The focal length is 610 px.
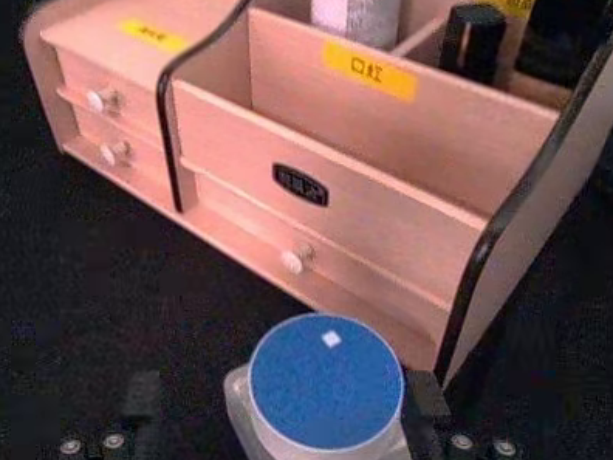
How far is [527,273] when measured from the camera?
0.324 m

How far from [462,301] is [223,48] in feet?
0.563

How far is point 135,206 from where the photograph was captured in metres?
0.354

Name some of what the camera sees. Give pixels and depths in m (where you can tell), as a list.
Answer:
- jar (324,403): 0.209 m
- box (375,157)

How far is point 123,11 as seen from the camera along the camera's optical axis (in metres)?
0.349

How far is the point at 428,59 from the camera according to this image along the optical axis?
30.7 centimetres

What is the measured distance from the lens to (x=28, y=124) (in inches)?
16.19

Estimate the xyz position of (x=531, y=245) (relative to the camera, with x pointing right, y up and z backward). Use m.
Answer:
(0.105, -0.007, -0.296)

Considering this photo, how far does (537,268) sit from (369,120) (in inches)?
4.64

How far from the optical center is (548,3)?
0.235 metres

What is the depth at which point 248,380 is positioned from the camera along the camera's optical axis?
21.4cm

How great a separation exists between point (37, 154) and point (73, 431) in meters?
0.204

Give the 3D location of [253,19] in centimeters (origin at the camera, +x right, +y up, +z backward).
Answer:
(-2.7, 10.8, -30.5)

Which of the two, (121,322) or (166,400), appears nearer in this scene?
(166,400)

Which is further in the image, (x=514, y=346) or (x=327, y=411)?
(x=514, y=346)

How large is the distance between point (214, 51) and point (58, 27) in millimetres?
108

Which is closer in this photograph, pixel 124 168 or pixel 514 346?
pixel 514 346

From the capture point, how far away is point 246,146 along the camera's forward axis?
275 millimetres
